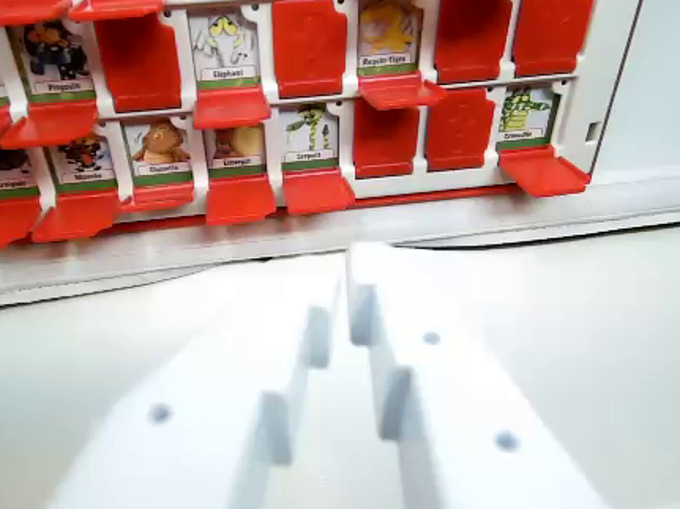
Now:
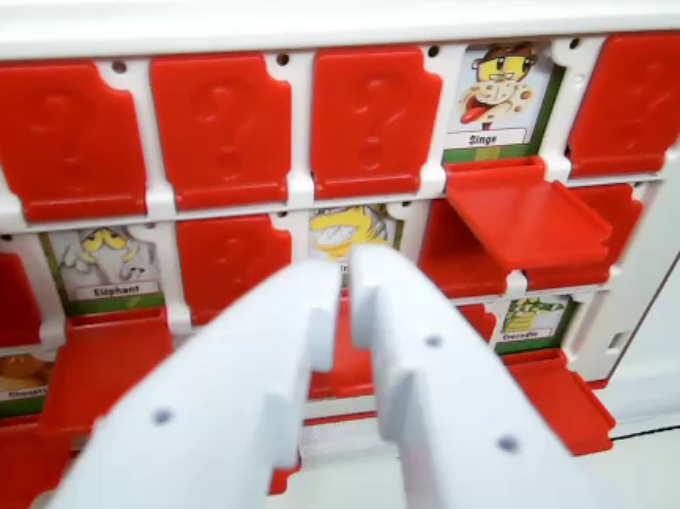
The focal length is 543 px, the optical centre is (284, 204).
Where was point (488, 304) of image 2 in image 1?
[487, 91]
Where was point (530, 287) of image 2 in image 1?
[518, 71]
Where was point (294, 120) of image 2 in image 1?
out of view
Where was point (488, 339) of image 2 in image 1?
[492, 122]
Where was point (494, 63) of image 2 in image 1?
out of view
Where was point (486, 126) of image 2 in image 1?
out of view
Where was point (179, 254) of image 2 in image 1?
[273, 30]
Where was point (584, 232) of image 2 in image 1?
out of view
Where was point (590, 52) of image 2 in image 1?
out of view
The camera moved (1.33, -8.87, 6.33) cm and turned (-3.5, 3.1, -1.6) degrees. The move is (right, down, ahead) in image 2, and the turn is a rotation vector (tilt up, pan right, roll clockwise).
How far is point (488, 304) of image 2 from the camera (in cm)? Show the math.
Same point in image 1: (487, 91)
Lens distortion: small
With the camera's turn undone = (487, 91) rotated by (3.5, -3.1, 1.6) degrees = (460, 64)
Shift in y = 64 − 304 = -240 px
Pixels from centre = 64 − 204 = -140 px
Depth = (focal length × move down − pixels from centre × move ahead) / shift = (543 × (-8.87) − (-140) × 6.33) / (-240) = (-4816.41 − (-886.2)) / (-240) = -3930.21 / (-240) = 16.4 cm
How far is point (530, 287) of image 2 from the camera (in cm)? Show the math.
Same point in image 1: (518, 71)
Lens distortion: small
With the camera's turn undone = (518, 71) rotated by (3.5, -3.1, 1.6) degrees = (491, 45)
Shift in y = 45 − 287 = -242 px
Pixels from centre = 45 − 204 = -159 px
Depth = (focal length × move down − pixels from centre × move ahead) / shift = (543 × (-8.87) − (-159) × 6.33) / (-242) = (-4816.41 − (-1006.47)) / (-242) = -3809.94 / (-242) = 15.7 cm
